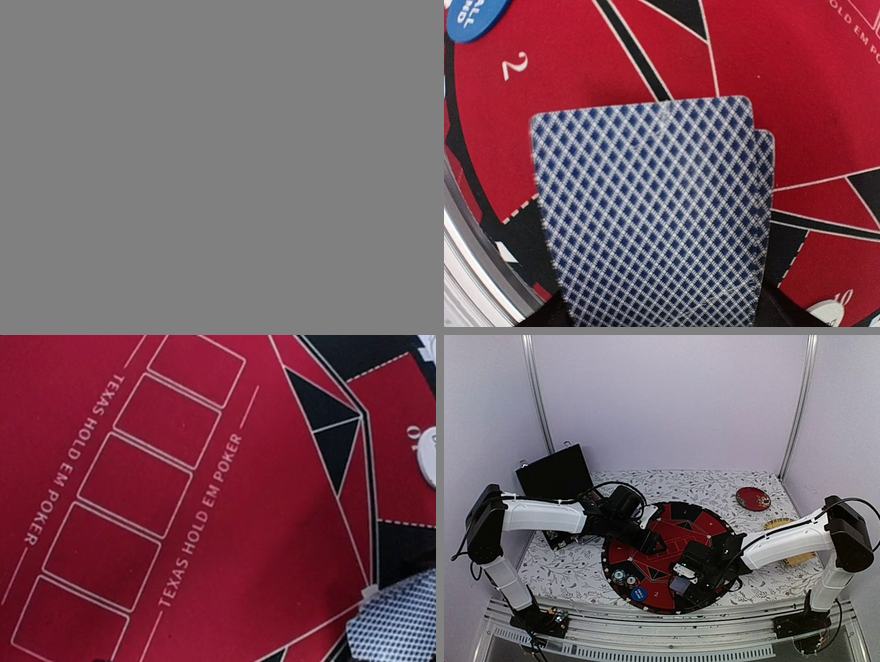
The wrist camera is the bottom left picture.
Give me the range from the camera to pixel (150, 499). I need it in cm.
18.5cm

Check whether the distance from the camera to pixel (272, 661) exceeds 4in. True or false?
True

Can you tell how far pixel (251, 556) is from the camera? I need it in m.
0.195m

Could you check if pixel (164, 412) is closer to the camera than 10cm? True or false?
False

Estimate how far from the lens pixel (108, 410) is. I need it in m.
0.185m

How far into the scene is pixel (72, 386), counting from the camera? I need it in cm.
18.1cm

